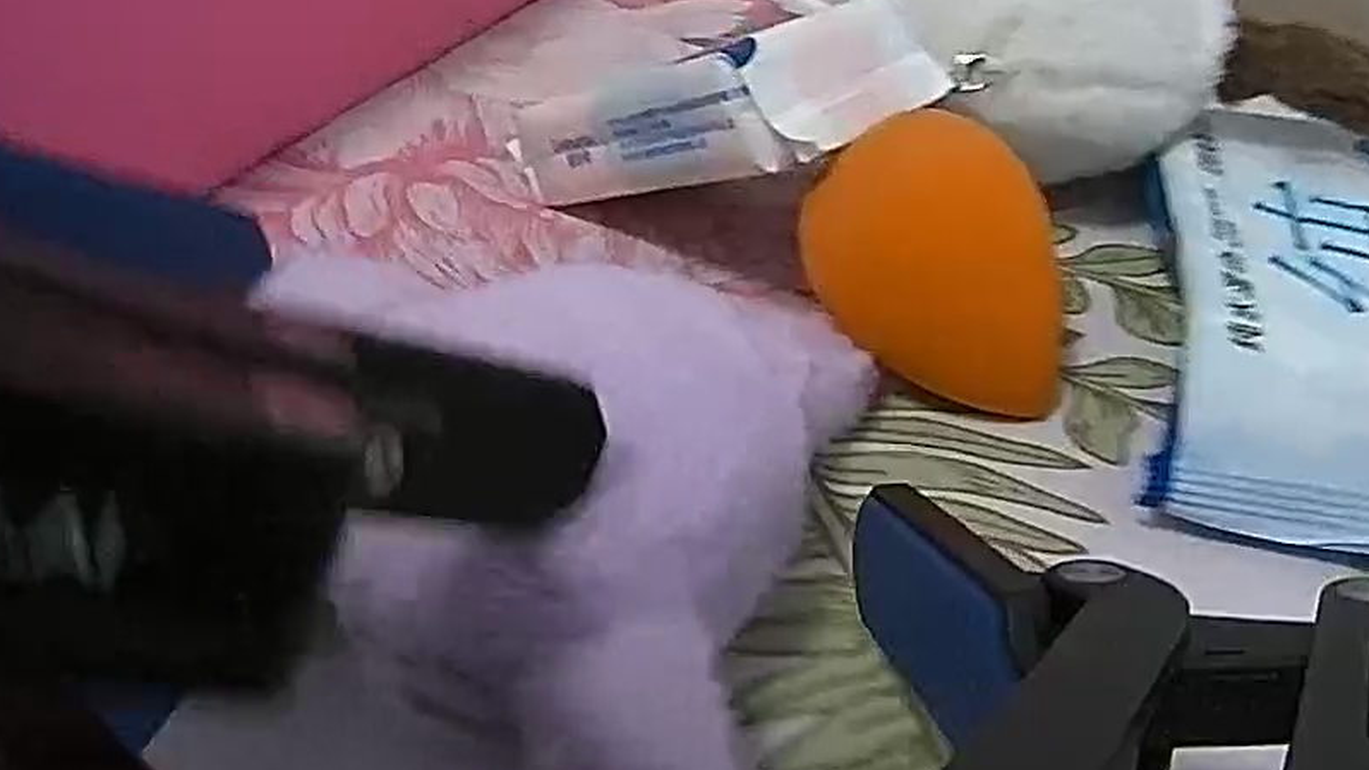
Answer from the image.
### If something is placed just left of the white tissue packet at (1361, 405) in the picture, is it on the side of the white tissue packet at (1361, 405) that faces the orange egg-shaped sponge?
yes

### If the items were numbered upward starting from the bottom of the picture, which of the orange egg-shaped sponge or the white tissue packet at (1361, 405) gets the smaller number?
the white tissue packet

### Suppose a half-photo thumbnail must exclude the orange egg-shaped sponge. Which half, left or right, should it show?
left

